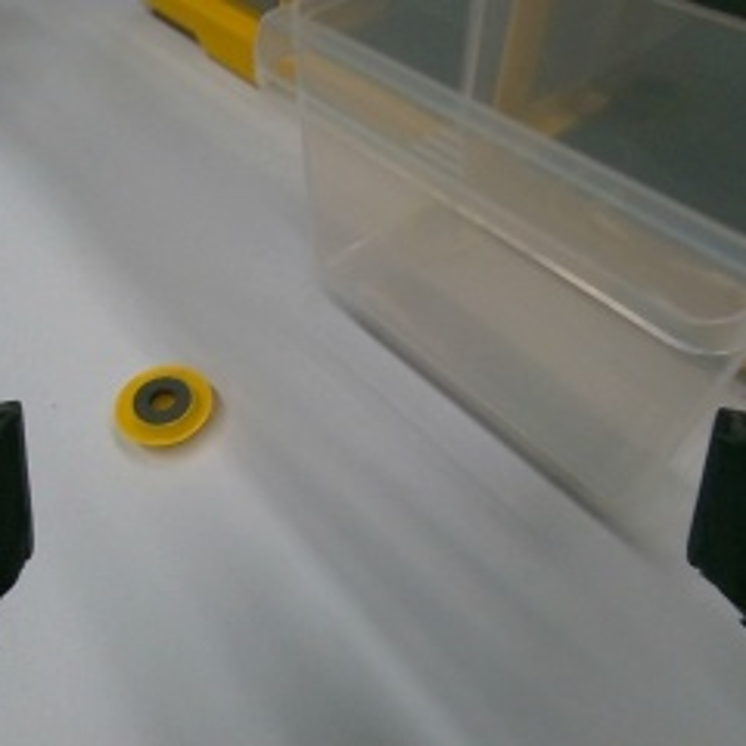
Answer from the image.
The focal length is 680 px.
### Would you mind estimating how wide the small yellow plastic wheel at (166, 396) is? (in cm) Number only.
2.9

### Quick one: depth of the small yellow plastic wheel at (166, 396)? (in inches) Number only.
8.1

